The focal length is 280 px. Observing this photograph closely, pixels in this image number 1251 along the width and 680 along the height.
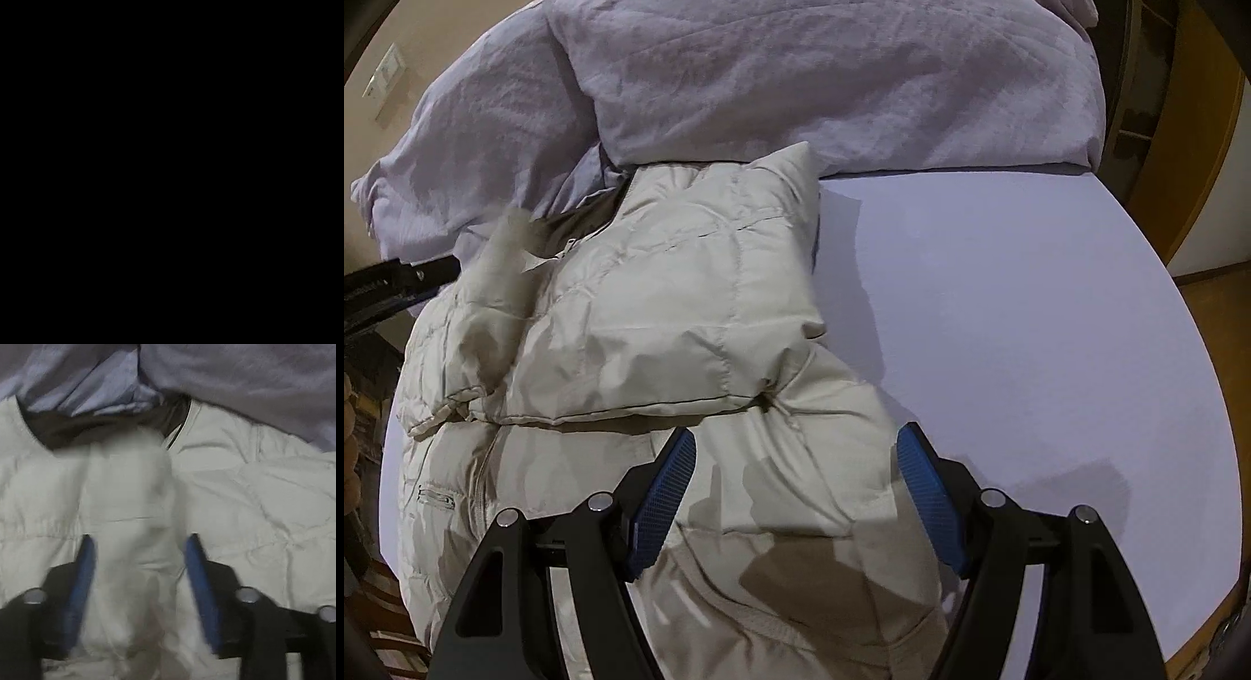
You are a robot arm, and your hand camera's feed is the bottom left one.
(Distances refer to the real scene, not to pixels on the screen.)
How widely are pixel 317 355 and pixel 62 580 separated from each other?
29.6 cm

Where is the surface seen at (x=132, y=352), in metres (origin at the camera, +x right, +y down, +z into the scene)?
(-0.039, -0.185, 0.293)

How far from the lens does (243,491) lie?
25.7cm

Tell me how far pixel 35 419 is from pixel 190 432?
0.557 ft

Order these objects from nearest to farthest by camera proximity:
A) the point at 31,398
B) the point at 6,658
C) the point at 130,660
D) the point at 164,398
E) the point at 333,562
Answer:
the point at 6,658 → the point at 130,660 → the point at 333,562 → the point at 31,398 → the point at 164,398

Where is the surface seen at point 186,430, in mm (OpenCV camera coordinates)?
(21, -89, 303)

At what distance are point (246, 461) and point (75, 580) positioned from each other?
0.817ft

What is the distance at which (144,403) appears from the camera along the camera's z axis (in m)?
0.321

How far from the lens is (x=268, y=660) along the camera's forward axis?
6.2 centimetres

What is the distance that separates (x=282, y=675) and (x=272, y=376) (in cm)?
28.2

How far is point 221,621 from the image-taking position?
79mm

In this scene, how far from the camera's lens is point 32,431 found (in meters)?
0.260

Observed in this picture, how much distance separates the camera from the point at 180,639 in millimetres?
198

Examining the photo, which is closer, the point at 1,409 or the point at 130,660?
the point at 130,660

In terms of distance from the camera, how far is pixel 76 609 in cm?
8.6

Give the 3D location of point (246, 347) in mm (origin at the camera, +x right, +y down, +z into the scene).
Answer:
(81, -157, 237)

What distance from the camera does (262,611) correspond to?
0.078 metres

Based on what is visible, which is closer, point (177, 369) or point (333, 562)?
point (333, 562)

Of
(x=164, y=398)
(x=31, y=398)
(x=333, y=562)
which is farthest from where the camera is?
(x=164, y=398)

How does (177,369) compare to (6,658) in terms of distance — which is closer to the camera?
(6,658)

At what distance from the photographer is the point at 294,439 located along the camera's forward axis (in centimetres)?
32.4

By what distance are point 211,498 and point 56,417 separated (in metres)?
0.185

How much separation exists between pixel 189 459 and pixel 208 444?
2.8 centimetres
